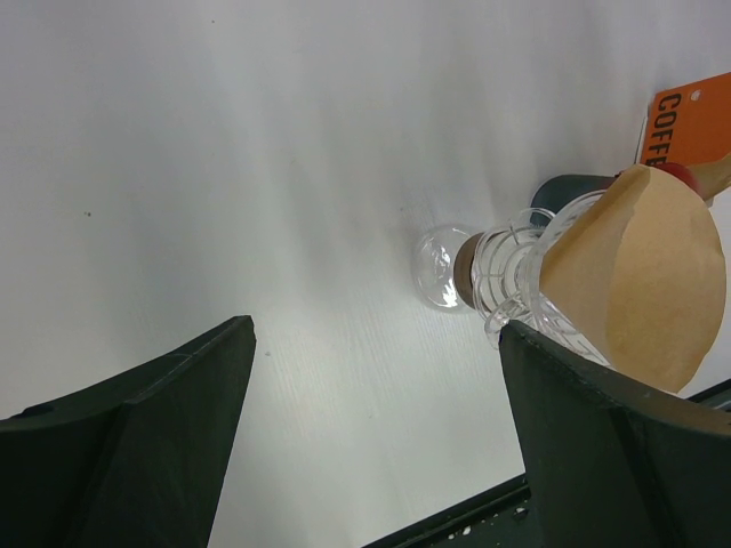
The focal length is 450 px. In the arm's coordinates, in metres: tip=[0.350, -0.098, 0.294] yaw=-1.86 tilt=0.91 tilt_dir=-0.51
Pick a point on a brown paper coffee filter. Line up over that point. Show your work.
Brown paper coffee filter: pixel (635, 274)
Spot straight below the gripper: (299, 298)
Offset right in the image ≈ 0.138 m
Offset up in the image ≈ 0.019 m
Image right, in the arm's axes = (cos(yaw), sin(yaw)) = (cos(-1.86), sin(-1.86)) = (-0.285, -0.958)
Image up, in the arm's axes = (-sin(yaw), cos(yaw)) = (0.958, -0.285)
Move = offset right × image right + offset up × image up = 0.138 × (-0.285, -0.958) + 0.019 × (0.958, -0.285) = (-0.021, -0.138) m
New position = tip + move = (0.350, -0.098) + (-0.021, -0.138) = (0.329, -0.236) m
Distance to move = √((-0.021)² + (-0.138)²) = 0.140 m
Lined up to begin with (within 0.02 m)? 0.140 ≥ 0.02, so no
